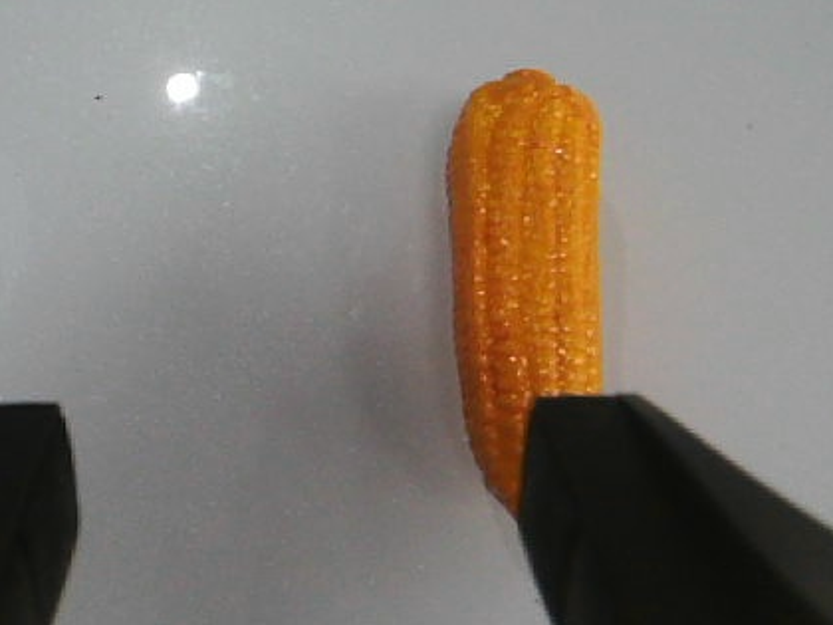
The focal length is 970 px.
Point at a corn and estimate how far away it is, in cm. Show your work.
Pixel: (526, 133)
Edge pixels: (455, 292), (600, 291)
Size in pixels = √((600 - 455)² + (292 - 291)²) = 145 px
Real size ≈ 4.0 cm
Distance = focal length · real size / size in pixels = 970 · 4.0 / 145 = 26.8 cm
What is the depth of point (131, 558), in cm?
29.9
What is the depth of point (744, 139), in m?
0.33
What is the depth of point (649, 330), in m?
0.31
